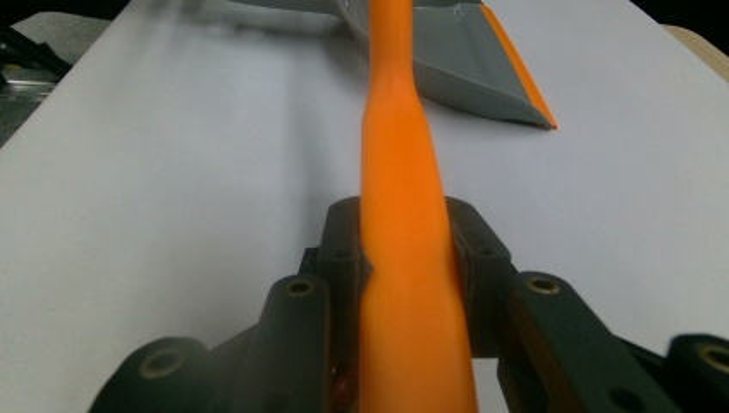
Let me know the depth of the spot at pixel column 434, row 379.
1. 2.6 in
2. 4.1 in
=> 1
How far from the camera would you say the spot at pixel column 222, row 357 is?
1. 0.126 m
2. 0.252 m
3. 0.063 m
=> 3
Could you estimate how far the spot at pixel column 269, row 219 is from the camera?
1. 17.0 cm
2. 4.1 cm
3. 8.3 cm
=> 1
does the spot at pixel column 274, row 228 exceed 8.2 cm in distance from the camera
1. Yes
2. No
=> 1
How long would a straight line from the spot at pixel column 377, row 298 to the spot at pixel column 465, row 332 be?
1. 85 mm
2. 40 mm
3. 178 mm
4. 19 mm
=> 4
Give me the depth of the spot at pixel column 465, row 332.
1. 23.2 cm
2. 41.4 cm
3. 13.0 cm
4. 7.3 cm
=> 4
